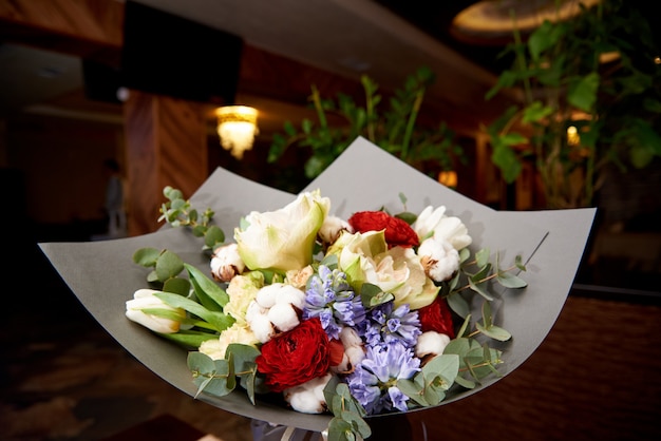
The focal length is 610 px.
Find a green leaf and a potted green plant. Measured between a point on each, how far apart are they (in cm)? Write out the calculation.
Green leaf: pixel (197, 310), depth: about 56.9 cm
Potted green plant: pixel (372, 127), depth: about 208.5 cm
Gap in the image plane: about 48.3 cm
Depth gap = 208.5 - 56.9 = 151.6 cm
Straight-line distance = sqrt(gap in the image plane^2 + depth gap^2) = sqrt(48.3^2 + 151.6^2) = 159.1 cm
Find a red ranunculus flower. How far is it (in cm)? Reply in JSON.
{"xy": [295, 356], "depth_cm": 49.3}
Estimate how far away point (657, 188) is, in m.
2.847
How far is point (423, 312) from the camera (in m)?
0.563
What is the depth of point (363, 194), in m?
0.741
